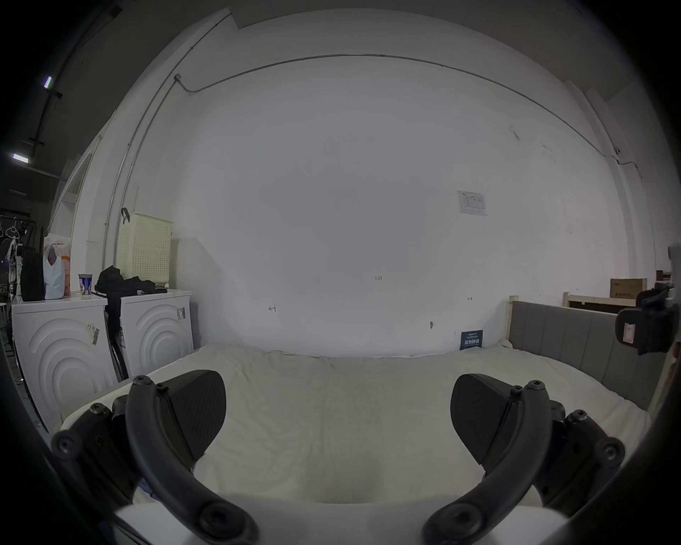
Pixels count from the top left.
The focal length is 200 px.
**Question:** The spot at (x=171, y=339) is how far from the camera? In centimeters, please. Digits only.
**Answer:** 90.8

**Question:** Report the depth value at the spot at (x=394, y=184). In centimeters, please. Digits only.
**Answer:** 117.3

**Question:** Say the depth of the spot at (x=425, y=316). In centimeters, please. Digits only.
**Answer:** 114.5

